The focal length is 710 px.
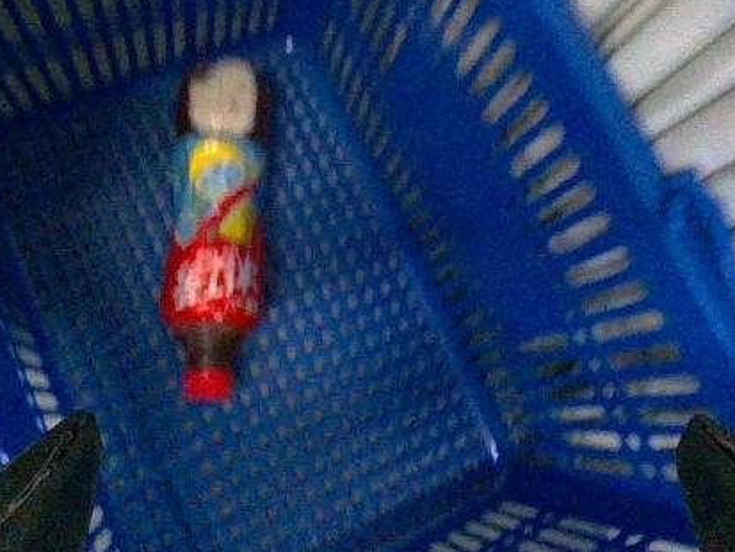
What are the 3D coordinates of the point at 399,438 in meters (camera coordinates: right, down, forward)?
(0.021, 0.111, 0.485)

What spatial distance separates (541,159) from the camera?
1.111 feet

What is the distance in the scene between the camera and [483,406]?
19.70 inches

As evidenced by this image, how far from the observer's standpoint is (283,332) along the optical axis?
1.572 ft

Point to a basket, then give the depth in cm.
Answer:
[518, 255], 39.7 cm

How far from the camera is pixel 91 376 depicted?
439 millimetres

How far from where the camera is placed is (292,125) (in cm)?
51.3

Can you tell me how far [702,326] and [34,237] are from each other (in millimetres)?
386

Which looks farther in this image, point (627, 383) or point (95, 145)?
point (95, 145)

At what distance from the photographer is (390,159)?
1.596ft

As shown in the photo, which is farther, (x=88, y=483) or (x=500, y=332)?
(x=500, y=332)

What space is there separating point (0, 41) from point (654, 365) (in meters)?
0.388

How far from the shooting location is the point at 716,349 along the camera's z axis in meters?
0.287

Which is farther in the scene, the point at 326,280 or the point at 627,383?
the point at 326,280

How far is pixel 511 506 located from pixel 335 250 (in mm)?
209

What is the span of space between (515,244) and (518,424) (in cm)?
14.6

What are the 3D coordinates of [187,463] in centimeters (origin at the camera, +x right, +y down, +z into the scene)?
(-11.5, 12.0, 44.5)

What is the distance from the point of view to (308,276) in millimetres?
492
